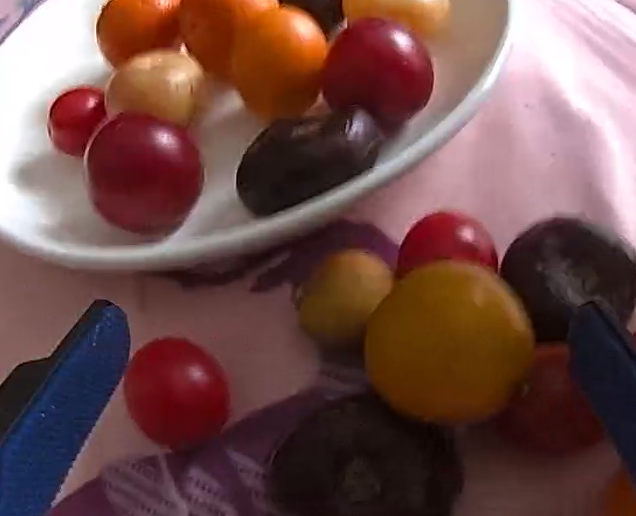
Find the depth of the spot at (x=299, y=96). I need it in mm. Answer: Depth: 182 millimetres.
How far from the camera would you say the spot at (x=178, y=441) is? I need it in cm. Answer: The depth is 13.3 centimetres.
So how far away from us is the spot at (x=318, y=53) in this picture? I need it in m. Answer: Somewhere near 0.177 metres.
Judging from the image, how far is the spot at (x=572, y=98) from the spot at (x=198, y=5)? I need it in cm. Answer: My estimate is 15.6 centimetres.
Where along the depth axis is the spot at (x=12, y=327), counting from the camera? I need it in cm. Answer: The spot at (x=12, y=327) sits about 17.9 centimetres away.
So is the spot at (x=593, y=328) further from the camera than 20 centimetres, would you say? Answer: no
